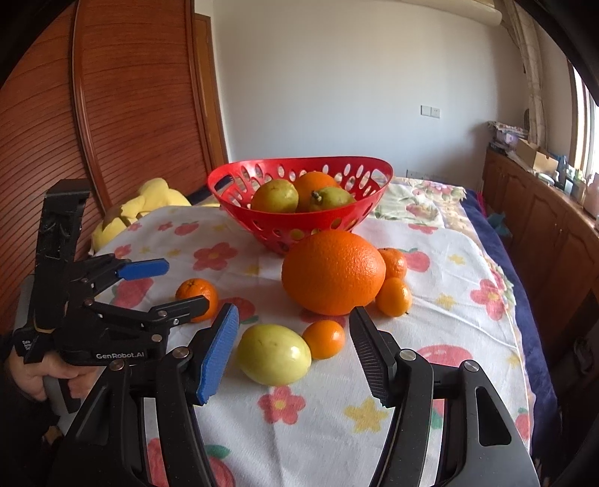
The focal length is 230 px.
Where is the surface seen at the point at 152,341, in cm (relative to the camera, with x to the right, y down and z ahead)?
(-8.7, 5.8, 11.5)

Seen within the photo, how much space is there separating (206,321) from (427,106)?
204.3 centimetres

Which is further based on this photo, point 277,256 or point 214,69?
point 214,69

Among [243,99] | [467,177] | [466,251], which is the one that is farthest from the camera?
[243,99]

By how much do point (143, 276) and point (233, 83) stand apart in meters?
2.259

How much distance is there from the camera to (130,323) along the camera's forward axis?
0.405 feet

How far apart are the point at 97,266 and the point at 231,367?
0.161 m

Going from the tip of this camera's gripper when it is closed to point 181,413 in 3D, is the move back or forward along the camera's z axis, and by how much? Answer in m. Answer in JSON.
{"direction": "back", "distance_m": 0.083}

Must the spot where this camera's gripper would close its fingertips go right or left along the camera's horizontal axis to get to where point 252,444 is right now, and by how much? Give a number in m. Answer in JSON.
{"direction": "left", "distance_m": 0.031}

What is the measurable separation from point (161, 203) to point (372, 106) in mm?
1722

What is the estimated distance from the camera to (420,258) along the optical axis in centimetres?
27.5

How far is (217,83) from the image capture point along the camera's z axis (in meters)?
1.746

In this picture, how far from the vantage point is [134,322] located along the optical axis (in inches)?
4.90

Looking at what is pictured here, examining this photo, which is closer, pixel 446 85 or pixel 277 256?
pixel 277 256

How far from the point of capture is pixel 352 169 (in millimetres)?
353

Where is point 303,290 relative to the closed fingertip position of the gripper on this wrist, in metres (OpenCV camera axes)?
(0.007, -0.001, 0.064)

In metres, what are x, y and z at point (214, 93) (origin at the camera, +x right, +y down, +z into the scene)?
(-0.757, -1.485, 1.766)

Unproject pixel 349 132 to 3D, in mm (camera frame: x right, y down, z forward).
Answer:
(477, -984, 1749)

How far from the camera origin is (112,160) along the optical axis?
0.645m

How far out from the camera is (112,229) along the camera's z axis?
1.705ft

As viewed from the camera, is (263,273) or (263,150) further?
(263,150)

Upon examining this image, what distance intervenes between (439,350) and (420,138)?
1952 mm

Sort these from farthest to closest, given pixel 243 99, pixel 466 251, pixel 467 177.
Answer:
pixel 243 99 > pixel 467 177 > pixel 466 251

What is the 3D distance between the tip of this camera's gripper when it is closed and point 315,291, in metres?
0.059

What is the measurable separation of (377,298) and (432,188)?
114.2 cm

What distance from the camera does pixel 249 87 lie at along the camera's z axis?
1737 mm

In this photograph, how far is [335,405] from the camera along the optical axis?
143 millimetres
